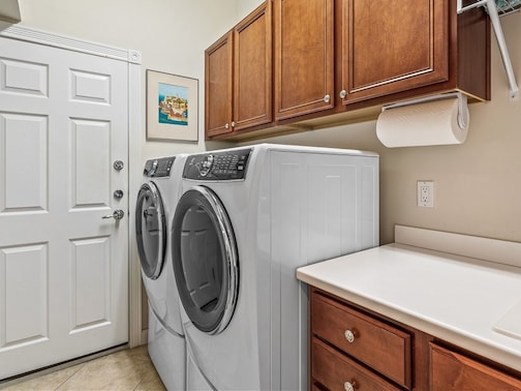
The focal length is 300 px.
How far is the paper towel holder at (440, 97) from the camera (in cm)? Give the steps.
Edge pixels: (382, 107), (468, 125)
Physical size ≈ 32.4 cm
Apparent size = √((468 - 382)² + (125 - 107)²) = 88 px
Distance from the camera = focal length × physical size / apparent size = 300 × 32.4 / 88 = 110.5 cm
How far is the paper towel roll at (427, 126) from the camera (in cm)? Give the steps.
Edge pixels: (375, 131), (468, 119)
Physical size ≈ 36.8 cm
Apparent size = √((468 - 375)² + (131 - 119)²) = 94 px
Distance from the camera = focal length × physical size / apparent size = 300 × 36.8 / 94 = 117.4 cm
